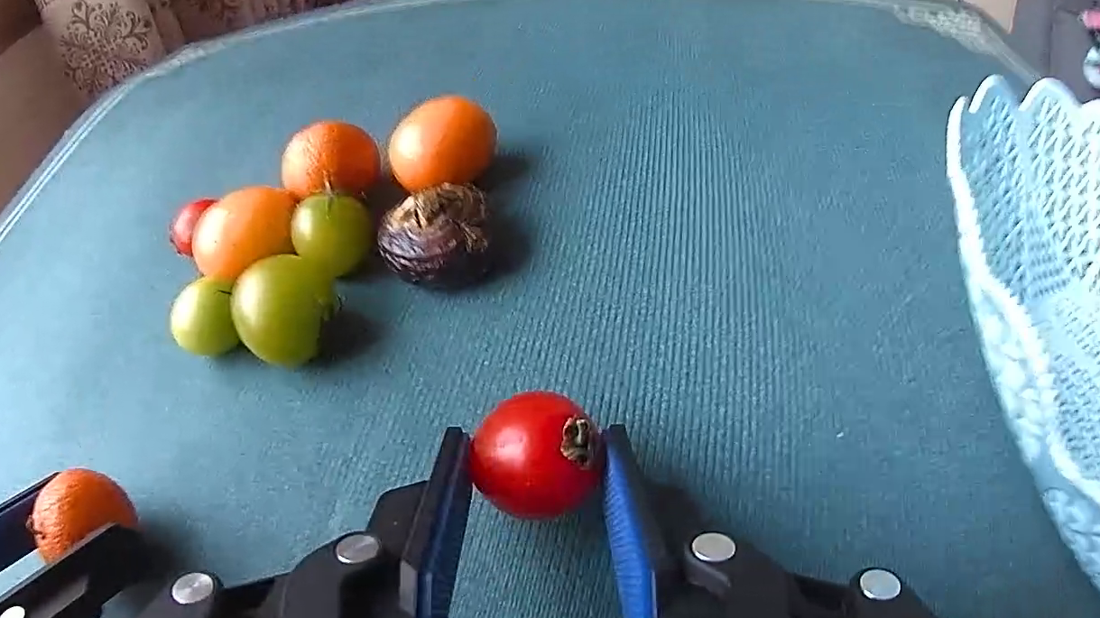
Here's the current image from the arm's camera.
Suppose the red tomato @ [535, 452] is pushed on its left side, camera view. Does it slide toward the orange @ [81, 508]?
no
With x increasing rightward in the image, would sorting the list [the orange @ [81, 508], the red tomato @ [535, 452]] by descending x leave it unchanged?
no
